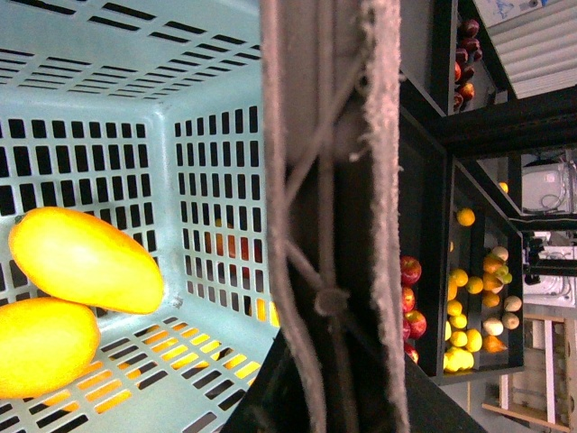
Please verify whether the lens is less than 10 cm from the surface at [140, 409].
No
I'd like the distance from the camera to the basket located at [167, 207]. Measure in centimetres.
Approximately 33.8 cm
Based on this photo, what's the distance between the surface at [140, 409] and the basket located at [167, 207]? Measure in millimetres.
Approximately 172 mm
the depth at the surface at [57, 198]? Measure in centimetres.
Approximately 26.9 cm
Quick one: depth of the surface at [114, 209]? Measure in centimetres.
Approximately 30.0 cm
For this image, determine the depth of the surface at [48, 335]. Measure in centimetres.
Approximately 22.6 cm
